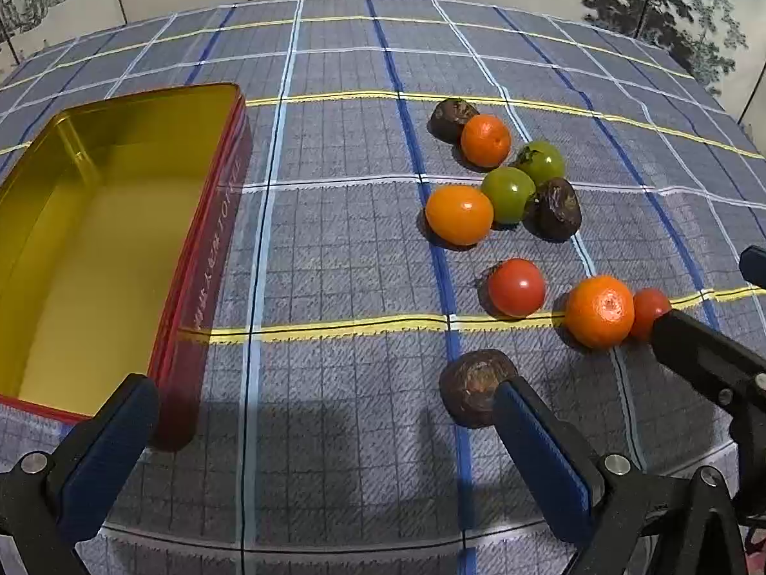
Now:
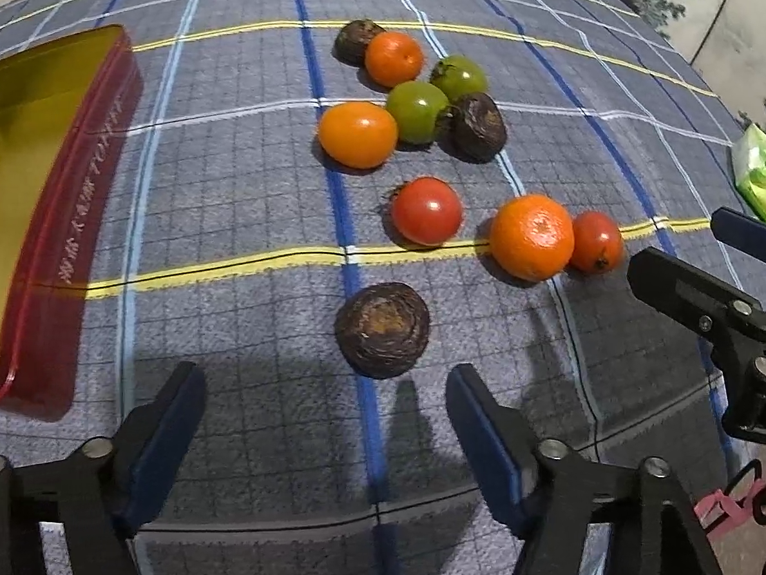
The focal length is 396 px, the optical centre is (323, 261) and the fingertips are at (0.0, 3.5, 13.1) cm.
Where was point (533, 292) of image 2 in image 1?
[597, 358]
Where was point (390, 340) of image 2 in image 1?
[488, 397]
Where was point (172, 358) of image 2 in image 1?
[295, 404]
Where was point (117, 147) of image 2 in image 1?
[235, 204]
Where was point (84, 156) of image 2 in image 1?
[214, 212]
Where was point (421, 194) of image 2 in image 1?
[514, 273]
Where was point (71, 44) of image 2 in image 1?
[186, 95]
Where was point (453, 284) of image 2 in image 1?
[534, 351]
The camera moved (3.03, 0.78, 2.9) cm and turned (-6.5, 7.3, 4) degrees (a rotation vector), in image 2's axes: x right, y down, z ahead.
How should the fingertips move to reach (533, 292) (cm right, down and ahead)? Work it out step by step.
Same point in image 1: (597, 358)
Lens distortion: too large to triangulate
Depth by eye: about 16.9 cm
Right of the camera: about 10.0 cm
Down from the camera: about 1.5 cm
Offset = (right, down, depth) - fingertips = (10.0, 1.5, 16.9) - (0.0, 3.5, 13.1) = (10.0, -2.0, 3.8) cm
Between the fingers? no
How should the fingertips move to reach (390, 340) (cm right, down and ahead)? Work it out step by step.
Same point in image 1: (488, 397)
Lens distortion: too large to triangulate
Depth by eye: about 13.7 cm
Right of the camera = (x - centre x) * depth / focal length = (390 - 323) * 13.7 / 396 = 2.3 cm
Down from the camera = (y - centre y) * depth / focal length = (340 - 261) * 13.7 / 396 = 2.7 cm
Offset = (right, down, depth) - fingertips = (2.3, 2.7, 13.7) - (0.0, 3.5, 13.1) = (2.3, -0.8, 0.6) cm
Between the fingers? maybe
